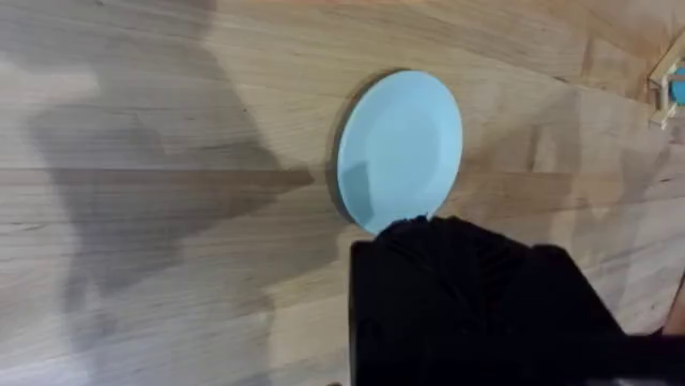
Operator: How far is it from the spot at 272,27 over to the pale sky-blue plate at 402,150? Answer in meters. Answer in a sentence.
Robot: In the real scene, the spot at 272,27 and the pale sky-blue plate at 402,150 are separated by 0.118 m, point to point.
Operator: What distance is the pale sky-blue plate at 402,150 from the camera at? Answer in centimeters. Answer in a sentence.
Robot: The distance from the camera to the pale sky-blue plate at 402,150 is 27.1 cm.
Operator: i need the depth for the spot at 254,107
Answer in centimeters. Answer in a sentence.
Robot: The camera sees the spot at 254,107 at a depth of 20.7 cm.
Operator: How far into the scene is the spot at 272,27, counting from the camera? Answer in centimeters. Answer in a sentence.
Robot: Measured from the camera, the spot at 272,27 is 20.1 cm away.
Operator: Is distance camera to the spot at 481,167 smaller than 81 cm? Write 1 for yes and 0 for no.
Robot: 1
